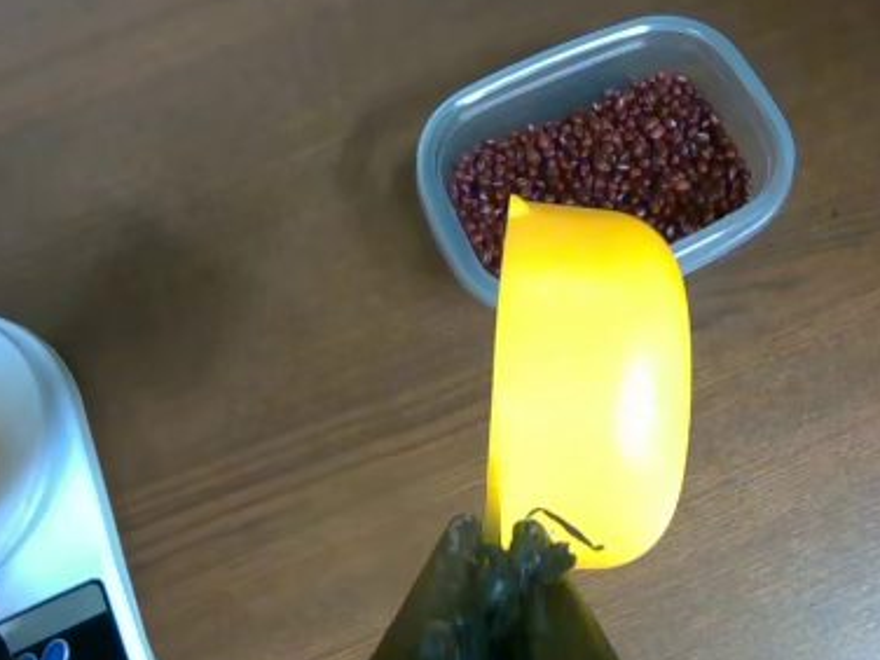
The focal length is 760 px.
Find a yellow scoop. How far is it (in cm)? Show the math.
Position in the image: (590, 408)
Endpoints: (495, 379), (689, 390)
Size in pixels = √((689 - 495)² + (390 - 379)²) = 194 px
Real size ≈ 2.5 cm
Depth = focal length × real size / size in pixels = 760 × 2.5 / 194 = 9.8 cm
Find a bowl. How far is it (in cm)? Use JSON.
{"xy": [560, 80], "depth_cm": 36.4}
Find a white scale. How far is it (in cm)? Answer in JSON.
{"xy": [38, 539], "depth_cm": 34.1}
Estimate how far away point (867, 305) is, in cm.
38.3
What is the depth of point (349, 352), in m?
0.39
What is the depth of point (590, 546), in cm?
9.7
